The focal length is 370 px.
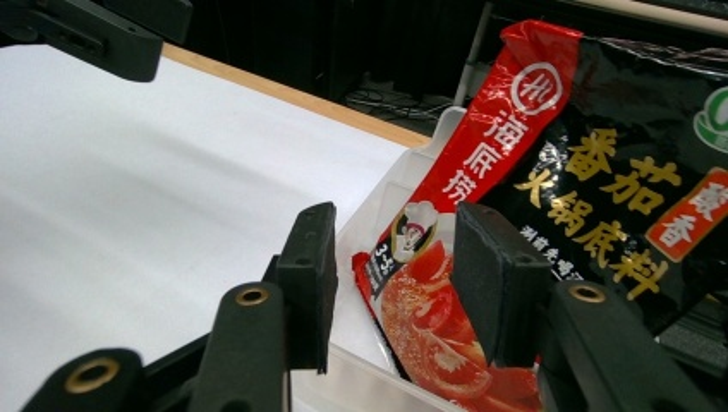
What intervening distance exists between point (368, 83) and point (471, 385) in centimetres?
214.9

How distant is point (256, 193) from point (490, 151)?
208mm

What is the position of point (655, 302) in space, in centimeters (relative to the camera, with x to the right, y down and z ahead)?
(11.2, 3.7, 14.2)

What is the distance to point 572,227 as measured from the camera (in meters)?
0.17

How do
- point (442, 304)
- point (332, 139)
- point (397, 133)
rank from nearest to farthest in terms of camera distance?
point (442, 304)
point (332, 139)
point (397, 133)

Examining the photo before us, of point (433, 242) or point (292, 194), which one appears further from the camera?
point (292, 194)

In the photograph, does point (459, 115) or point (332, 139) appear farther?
point (332, 139)

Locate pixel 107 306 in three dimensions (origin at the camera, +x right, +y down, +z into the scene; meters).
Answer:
(-0.160, 0.062, 0.232)

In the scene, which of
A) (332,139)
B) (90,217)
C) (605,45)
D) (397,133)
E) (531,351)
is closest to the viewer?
(531,351)

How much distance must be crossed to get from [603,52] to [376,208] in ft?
0.52

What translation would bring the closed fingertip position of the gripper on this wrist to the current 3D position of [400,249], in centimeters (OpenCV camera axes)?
(1.5, 1.9, 12.3)

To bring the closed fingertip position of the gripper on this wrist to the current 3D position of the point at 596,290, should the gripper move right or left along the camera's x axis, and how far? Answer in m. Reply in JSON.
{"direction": "right", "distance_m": 0.034}

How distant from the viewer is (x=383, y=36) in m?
2.01

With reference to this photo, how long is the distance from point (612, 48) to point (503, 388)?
155 millimetres

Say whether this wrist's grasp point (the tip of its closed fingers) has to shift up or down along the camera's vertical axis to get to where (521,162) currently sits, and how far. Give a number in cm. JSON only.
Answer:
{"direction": "up", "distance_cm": 3.2}

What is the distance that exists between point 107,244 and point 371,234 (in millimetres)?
192

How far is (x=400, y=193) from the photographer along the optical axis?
0.26 meters

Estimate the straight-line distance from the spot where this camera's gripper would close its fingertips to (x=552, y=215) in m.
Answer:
0.10

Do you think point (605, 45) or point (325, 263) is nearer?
point (325, 263)

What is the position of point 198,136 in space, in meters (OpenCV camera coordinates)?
(-0.172, -0.074, 0.388)

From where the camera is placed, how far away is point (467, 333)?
18.2 cm

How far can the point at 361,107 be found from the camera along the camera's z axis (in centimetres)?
193.2

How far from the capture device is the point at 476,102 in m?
0.21

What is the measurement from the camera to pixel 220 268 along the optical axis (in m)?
0.27

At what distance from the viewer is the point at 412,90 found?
2.11 m

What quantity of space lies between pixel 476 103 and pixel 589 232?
92 mm

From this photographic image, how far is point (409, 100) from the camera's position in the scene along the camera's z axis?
2.08 m
